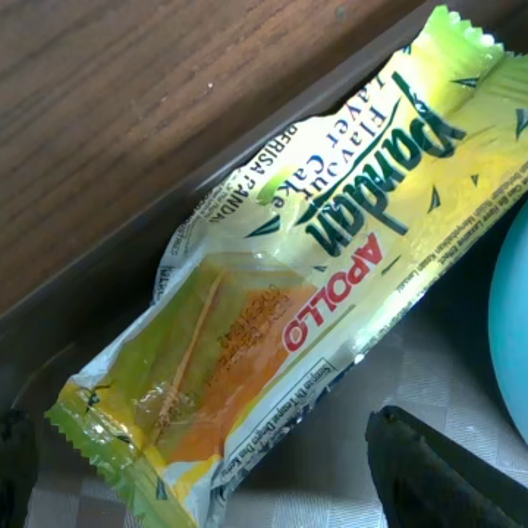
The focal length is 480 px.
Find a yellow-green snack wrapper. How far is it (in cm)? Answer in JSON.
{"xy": [317, 242], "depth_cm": 11.3}
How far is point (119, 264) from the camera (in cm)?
12.5
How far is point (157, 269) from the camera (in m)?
0.117
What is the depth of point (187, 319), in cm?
11.4
